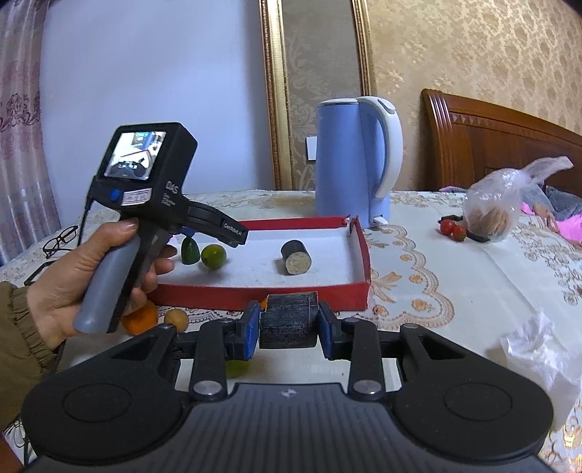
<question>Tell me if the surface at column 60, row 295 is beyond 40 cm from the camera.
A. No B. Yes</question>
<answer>A</answer>
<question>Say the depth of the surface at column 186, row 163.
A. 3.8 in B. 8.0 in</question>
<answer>B</answer>
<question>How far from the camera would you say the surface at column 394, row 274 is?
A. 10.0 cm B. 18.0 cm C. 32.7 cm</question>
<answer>C</answer>
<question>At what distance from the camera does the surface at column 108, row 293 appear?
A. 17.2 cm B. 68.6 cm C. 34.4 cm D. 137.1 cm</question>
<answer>A</answer>
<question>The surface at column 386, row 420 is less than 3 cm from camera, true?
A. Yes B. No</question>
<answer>B</answer>
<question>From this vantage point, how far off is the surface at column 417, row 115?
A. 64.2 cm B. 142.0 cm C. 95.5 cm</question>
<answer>C</answer>
